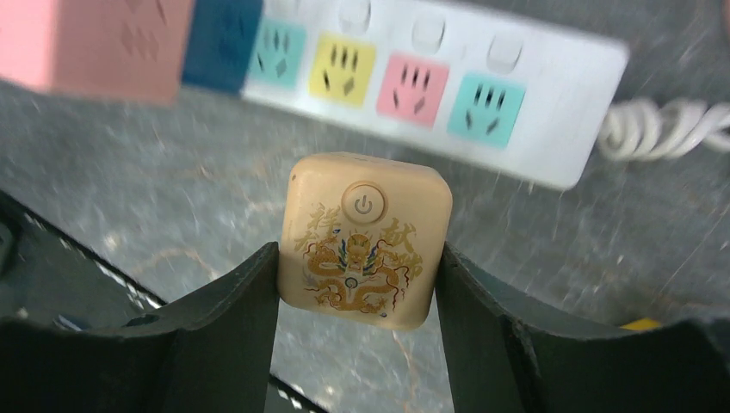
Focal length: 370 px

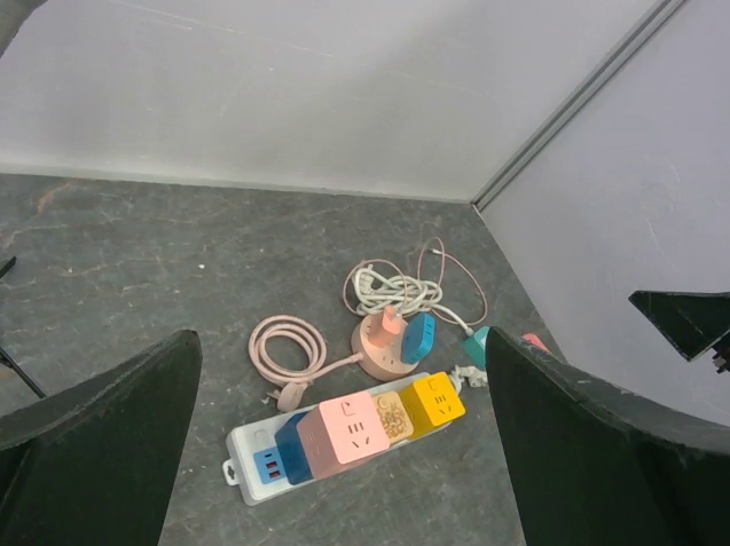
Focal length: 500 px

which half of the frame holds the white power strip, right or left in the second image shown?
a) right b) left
b
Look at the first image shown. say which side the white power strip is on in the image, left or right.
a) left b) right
b
